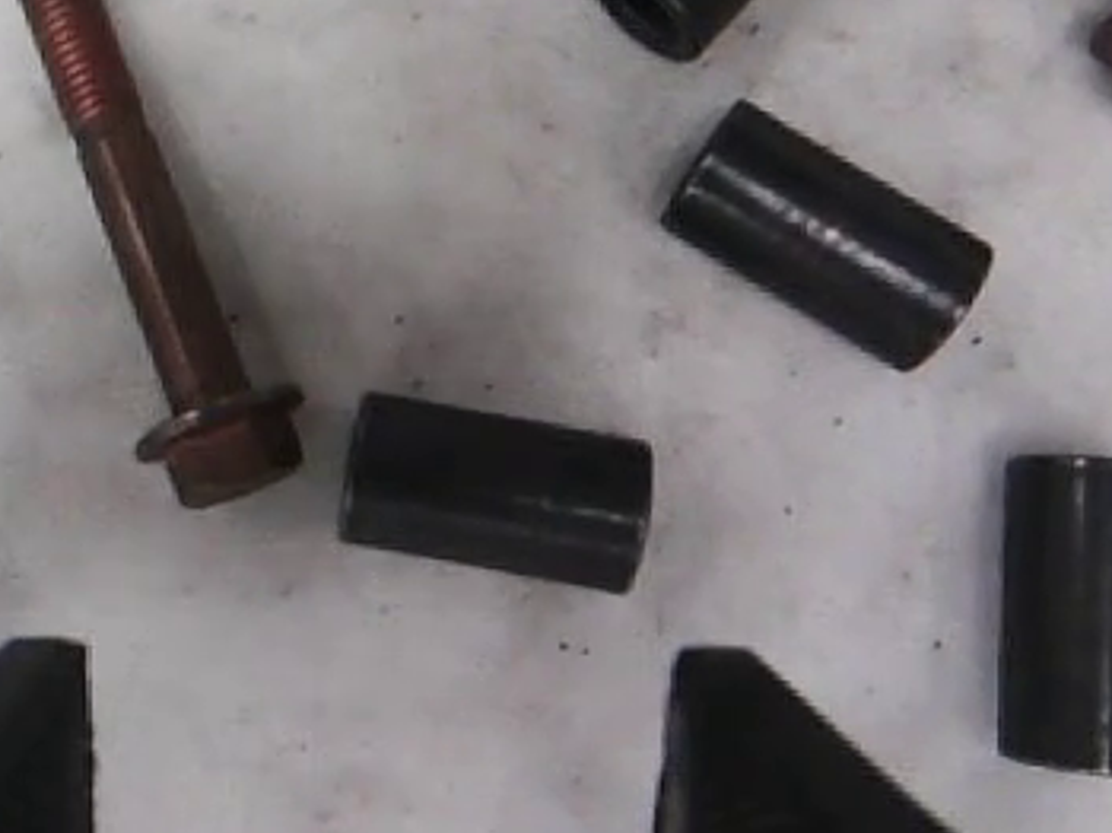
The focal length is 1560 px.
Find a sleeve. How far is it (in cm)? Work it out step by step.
Position in the image: (497, 491)
Edge pixels: (348, 464), (651, 521)
Apparent size = √((651 − 348)² + (521 − 464)²) = 308 px
Actual size ≈ 3.4 cm
Depth = focal length × actual size ÷ apparent size = 1560 × 3.4 ÷ 308 = 17.2 cm
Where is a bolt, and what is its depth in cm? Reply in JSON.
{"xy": [150, 214], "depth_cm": 18.3}
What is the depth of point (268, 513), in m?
0.188
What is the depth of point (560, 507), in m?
0.173
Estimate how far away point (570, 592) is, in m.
0.186
